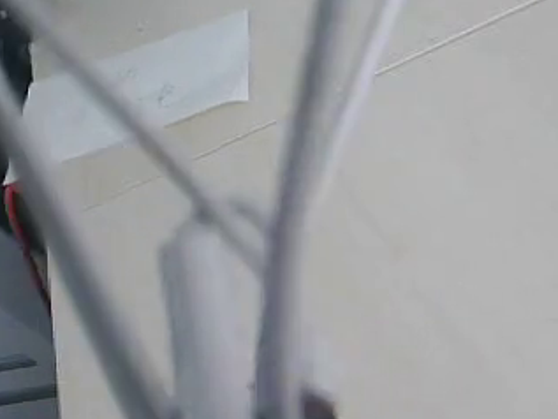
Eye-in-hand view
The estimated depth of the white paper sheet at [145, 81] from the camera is 27.8 inches.
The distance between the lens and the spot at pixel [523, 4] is 23.8 inches.
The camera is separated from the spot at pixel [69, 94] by 29.0 inches.
